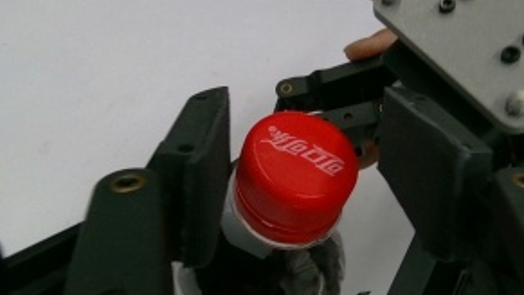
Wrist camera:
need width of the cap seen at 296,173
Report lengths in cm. Maybe 3.1 cm.
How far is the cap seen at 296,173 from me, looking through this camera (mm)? Roughly 103 mm.
